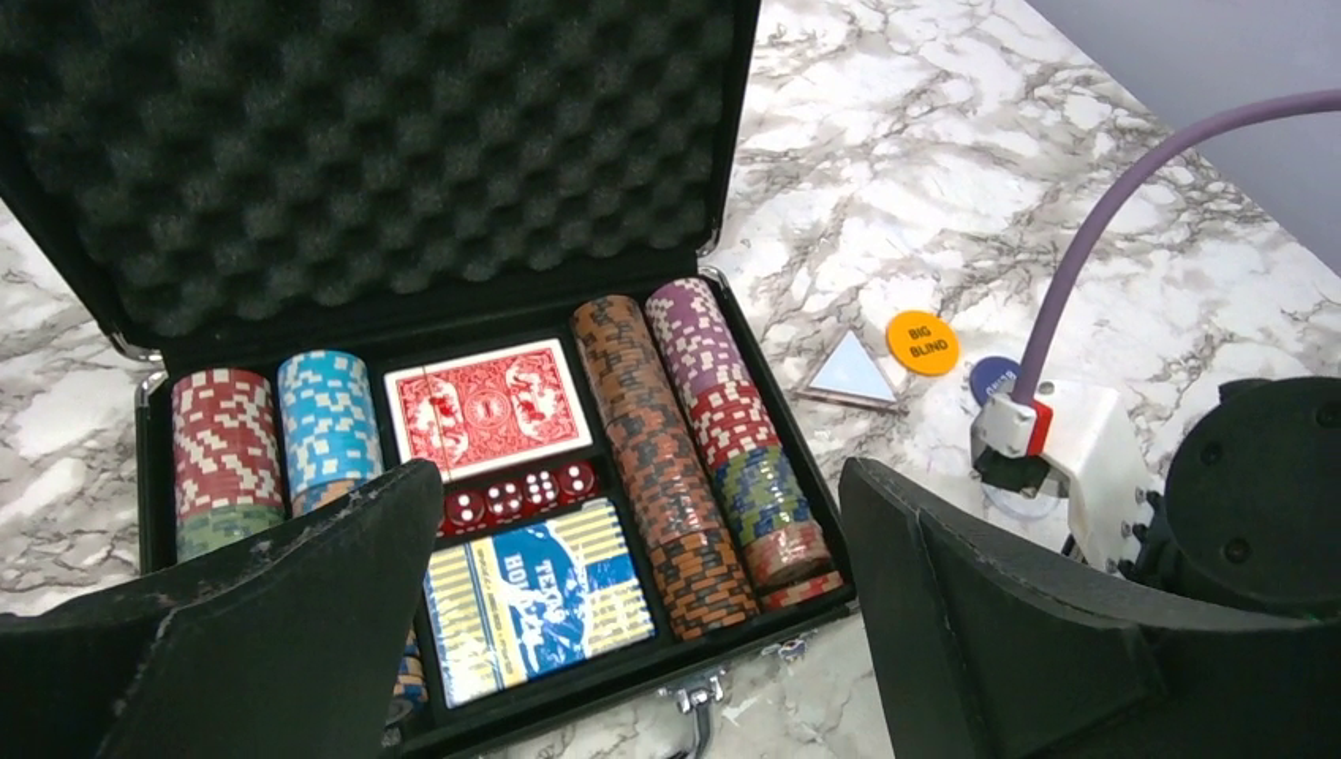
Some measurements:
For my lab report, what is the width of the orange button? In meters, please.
Best guess: 0.048 m.
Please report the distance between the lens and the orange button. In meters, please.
Estimated at 0.445 m.
